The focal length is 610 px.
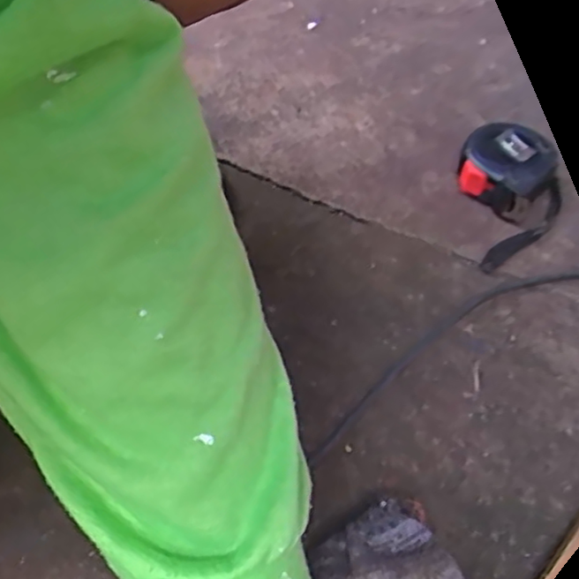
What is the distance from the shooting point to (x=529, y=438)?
0.392m

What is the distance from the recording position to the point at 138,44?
16.9 cm

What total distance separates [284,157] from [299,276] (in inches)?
5.10

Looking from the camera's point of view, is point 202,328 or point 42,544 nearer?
point 202,328

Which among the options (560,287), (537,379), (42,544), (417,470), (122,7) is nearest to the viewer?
(122,7)

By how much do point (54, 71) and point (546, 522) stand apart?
0.349m

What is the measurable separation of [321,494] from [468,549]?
8.8 centimetres

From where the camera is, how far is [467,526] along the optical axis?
355 mm

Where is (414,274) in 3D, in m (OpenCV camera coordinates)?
(0.095, -0.012, 0.465)

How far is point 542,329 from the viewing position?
441 millimetres

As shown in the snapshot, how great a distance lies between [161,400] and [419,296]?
0.956 ft

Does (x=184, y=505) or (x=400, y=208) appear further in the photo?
(x=400, y=208)

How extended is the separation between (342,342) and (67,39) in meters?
0.307

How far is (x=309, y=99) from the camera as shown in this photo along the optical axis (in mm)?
598

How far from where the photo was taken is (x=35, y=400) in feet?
0.670

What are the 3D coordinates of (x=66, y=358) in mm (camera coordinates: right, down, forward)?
(-71, 22, 195)

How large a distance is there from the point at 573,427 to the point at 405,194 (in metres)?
0.229

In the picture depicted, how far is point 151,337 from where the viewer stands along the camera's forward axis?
0.191m

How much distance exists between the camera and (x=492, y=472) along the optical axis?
0.378m

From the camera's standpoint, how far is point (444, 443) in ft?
1.268

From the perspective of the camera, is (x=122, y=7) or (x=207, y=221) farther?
(x=207, y=221)

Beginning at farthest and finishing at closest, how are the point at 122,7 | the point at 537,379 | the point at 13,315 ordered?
the point at 537,379, the point at 13,315, the point at 122,7

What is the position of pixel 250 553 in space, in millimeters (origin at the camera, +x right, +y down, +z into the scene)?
(-13, 88, 204)
